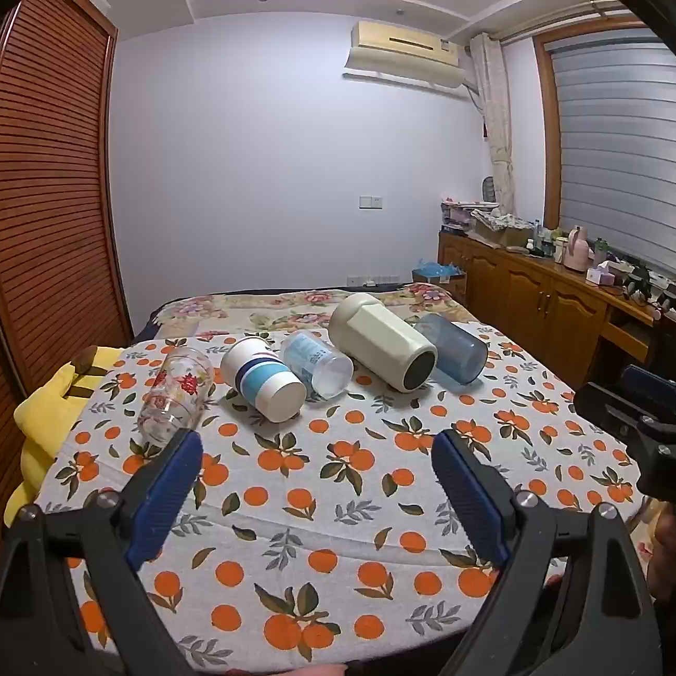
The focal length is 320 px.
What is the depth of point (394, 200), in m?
2.16
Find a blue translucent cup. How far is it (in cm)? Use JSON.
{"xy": [451, 349], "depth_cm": 38.9}
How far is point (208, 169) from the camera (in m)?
1.84
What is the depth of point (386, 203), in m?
2.17
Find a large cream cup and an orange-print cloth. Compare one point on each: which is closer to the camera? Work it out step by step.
Large cream cup: pixel (381, 341), depth ≈ 37.6 cm
Orange-print cloth: pixel (321, 494), depth ≈ 25.0 cm
Compare the depths: 25.0 < 37.6
Closer: orange-print cloth
